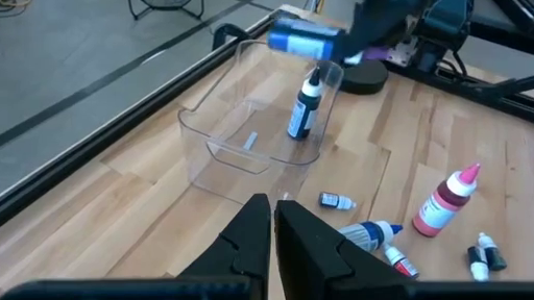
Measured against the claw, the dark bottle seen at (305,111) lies right.
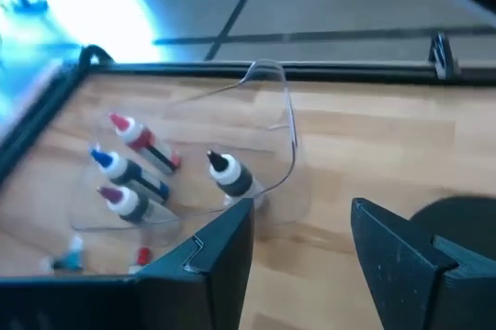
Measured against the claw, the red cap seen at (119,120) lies left.
